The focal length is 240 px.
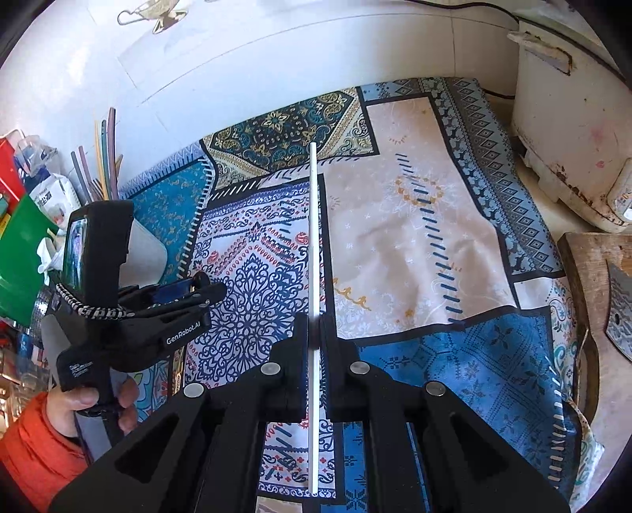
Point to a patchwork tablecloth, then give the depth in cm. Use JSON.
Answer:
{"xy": [415, 221], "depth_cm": 21.6}

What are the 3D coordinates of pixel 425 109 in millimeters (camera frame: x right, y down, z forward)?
(155, -202, 251)

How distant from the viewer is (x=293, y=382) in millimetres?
73

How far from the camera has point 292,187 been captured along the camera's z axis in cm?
28.7

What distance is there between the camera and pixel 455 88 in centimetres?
22.3

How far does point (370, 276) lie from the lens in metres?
0.20

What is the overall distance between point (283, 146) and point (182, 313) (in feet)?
0.88

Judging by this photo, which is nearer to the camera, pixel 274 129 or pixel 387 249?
pixel 387 249

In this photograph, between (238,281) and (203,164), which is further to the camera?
(203,164)

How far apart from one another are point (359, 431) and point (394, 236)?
0.17m

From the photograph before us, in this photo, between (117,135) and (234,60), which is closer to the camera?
(234,60)

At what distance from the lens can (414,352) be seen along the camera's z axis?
0.524 ft

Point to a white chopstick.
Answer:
(314, 245)

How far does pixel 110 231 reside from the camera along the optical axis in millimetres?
103

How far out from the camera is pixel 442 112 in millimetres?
238

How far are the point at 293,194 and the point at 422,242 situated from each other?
0.510 ft

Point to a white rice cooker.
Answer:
[573,130]

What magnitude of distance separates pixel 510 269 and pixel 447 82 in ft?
0.86

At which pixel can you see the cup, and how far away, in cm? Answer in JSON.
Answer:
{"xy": [148, 253], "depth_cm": 25.8}

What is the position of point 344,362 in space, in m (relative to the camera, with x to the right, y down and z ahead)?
(0.013, 0.037, 0.083)

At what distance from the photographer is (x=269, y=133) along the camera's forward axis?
31.0cm

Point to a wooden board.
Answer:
(589, 300)
